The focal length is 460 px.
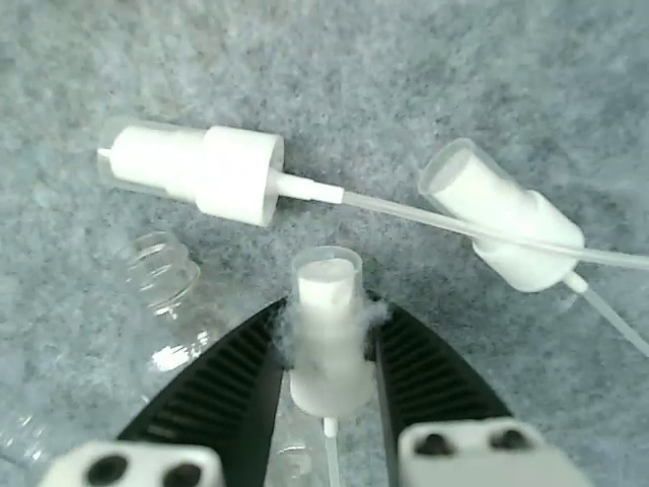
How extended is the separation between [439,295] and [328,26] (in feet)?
0.283

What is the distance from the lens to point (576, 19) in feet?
0.347

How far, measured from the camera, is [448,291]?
14.6cm

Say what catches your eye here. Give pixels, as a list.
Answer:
- clear open bottle (163, 279)

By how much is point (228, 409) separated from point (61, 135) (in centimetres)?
8.6

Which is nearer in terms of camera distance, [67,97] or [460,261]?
[67,97]

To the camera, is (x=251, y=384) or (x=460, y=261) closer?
(x=251, y=384)

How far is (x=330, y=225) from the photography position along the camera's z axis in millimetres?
134

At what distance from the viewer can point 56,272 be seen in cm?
14.4

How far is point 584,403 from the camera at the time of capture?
0.171 meters

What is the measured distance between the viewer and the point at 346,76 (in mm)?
113

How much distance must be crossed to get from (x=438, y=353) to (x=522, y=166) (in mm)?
60

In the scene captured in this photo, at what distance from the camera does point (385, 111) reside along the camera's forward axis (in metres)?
0.117

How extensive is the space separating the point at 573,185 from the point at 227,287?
10.6 cm

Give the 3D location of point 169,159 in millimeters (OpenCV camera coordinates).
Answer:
(-36, -20, 108)

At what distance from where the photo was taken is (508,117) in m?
0.118

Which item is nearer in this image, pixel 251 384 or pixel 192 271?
pixel 251 384

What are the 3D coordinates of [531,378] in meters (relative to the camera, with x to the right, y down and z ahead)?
(0.075, 0.049, 0.165)
